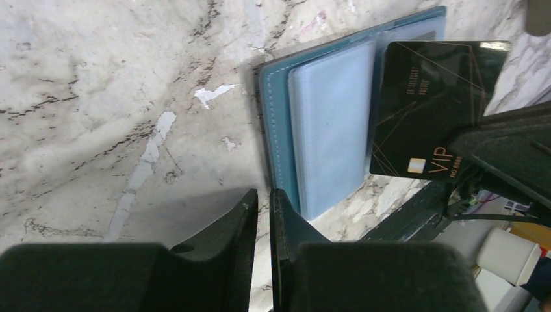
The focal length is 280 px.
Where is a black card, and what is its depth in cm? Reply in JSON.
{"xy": [440, 76], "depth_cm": 14.6}
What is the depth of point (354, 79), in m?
0.149
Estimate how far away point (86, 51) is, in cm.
8.8
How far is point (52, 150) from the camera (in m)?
0.093
